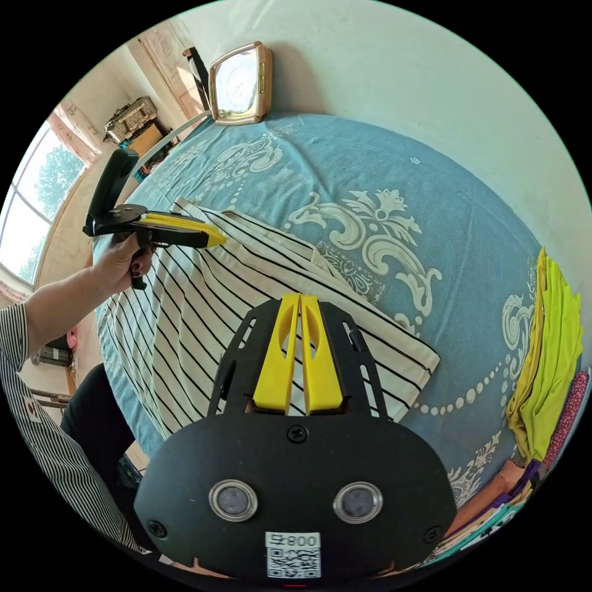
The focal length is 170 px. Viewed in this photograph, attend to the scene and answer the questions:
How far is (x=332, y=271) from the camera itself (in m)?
0.288

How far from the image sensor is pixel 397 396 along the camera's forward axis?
206 mm

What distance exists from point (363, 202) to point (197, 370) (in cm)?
48.7

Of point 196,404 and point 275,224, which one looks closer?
point 196,404

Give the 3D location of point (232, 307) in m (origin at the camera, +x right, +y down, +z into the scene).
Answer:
(-0.118, 0.013, 0.296)

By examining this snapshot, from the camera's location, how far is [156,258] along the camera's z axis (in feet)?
1.277

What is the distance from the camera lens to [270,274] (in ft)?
1.004

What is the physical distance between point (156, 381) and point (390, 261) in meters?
0.562

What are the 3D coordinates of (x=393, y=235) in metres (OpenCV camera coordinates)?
(0.185, -0.126, 0.295)

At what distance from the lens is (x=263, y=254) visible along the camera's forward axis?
319 mm

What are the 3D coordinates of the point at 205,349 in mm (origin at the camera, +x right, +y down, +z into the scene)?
(-175, 93, 290)

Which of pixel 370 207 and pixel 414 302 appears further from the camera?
pixel 370 207

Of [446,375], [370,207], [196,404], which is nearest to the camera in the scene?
[446,375]

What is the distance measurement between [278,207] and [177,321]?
0.341 metres

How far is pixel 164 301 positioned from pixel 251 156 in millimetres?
537

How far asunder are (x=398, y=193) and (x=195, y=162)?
832 millimetres

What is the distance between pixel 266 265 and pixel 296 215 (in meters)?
0.135

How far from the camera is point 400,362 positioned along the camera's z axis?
22.4 centimetres

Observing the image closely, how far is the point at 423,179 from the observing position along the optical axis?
1.024ft

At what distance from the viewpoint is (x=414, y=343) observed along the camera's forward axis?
22.8cm

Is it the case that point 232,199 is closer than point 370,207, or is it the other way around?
point 370,207

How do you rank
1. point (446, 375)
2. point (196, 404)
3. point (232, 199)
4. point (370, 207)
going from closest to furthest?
point (446, 375)
point (196, 404)
point (370, 207)
point (232, 199)

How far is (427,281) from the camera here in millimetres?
262
